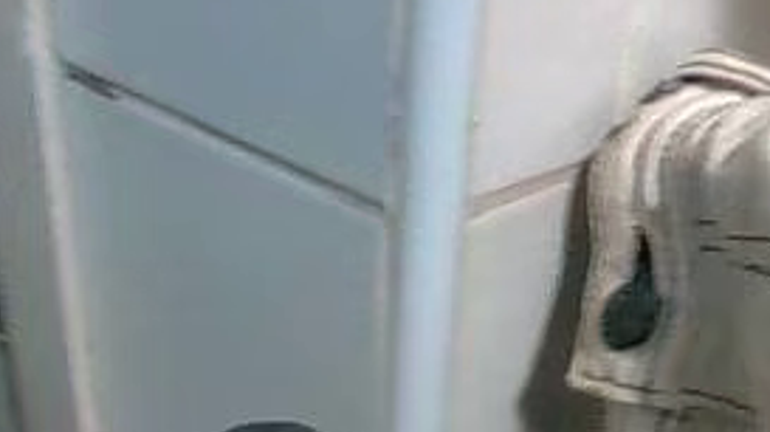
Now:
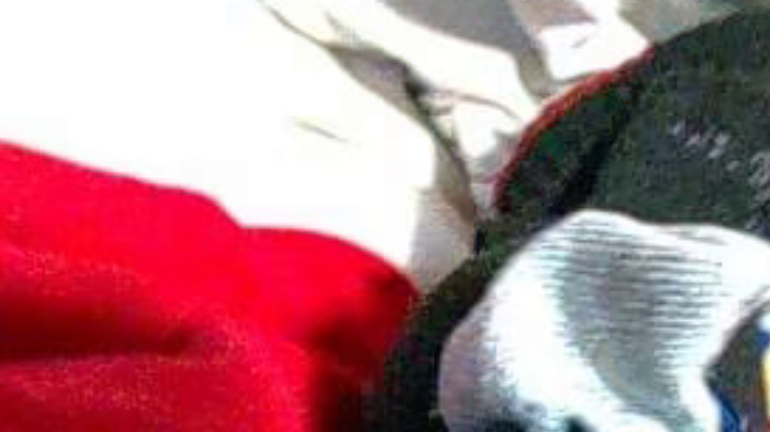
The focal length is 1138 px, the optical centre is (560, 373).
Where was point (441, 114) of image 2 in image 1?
out of view
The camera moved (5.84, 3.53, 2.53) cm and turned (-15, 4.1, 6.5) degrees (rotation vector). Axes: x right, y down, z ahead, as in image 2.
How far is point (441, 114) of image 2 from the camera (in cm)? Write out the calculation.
Match in image 1: out of view, so can't triangulate
Depth: about 21.7 cm
